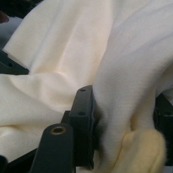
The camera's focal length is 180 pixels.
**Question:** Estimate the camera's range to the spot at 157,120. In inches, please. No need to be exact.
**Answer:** 3 inches.

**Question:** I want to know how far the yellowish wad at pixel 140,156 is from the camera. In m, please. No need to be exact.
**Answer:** 0.06 meters.

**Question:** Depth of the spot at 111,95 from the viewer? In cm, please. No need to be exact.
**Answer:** 8 centimeters.

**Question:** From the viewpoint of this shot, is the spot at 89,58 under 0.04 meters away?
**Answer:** Nope.

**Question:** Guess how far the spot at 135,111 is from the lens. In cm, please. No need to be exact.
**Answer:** 7 centimeters.

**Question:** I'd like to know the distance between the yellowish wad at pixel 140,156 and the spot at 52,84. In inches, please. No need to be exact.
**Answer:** 3 inches.

